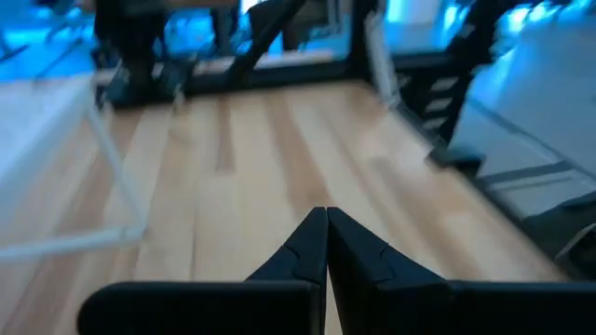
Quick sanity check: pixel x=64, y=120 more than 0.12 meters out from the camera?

Yep.

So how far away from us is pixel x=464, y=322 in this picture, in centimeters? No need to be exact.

4 centimeters.

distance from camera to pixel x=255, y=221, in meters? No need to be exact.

0.29 meters.

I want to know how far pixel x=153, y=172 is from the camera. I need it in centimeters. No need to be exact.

36 centimeters.

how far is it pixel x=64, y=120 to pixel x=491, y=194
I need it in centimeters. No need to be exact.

36 centimeters.

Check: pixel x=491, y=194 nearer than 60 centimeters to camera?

Yep.

